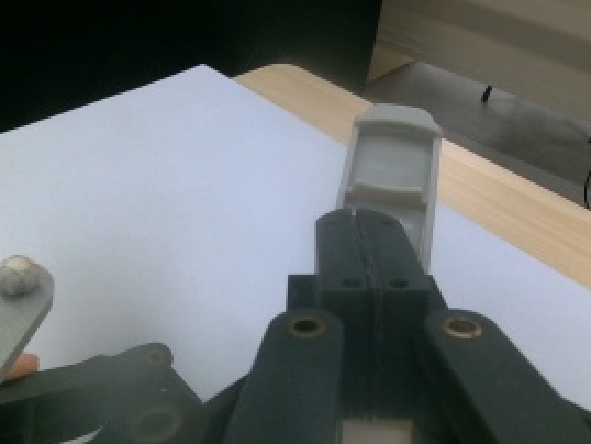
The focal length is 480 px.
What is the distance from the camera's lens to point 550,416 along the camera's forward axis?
5.0cm

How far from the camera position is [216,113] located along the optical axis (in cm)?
40.4

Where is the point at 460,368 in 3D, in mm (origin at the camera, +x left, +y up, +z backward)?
(-21, -18, -60)

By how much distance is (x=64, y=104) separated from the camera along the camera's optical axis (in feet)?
2.349

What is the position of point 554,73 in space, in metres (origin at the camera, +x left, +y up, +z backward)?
(-0.685, 0.392, -1.232)

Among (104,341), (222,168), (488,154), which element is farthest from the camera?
(488,154)

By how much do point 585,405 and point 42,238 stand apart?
30.4 centimetres

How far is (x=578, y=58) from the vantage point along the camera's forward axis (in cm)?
117.3

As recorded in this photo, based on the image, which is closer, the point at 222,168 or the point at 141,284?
the point at 141,284

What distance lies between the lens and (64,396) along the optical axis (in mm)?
116

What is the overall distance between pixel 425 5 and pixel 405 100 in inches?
19.93

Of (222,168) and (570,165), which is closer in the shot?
(222,168)

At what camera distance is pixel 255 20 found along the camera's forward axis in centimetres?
94.1

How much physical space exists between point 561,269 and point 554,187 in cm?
132.5

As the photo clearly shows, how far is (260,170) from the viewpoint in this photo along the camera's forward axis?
345mm

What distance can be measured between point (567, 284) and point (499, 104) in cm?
177.0

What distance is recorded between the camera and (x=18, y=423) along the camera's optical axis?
0.114 metres

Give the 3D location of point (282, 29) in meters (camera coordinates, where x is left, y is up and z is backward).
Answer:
(0.027, 0.408, -1.012)

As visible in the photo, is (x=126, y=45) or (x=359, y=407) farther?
(x=126, y=45)

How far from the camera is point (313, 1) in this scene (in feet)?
3.442

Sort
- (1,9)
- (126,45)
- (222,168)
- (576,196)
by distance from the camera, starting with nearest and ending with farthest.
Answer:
(222,168) → (1,9) → (126,45) → (576,196)

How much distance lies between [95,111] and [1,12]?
32.4cm

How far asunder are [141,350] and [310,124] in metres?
0.331
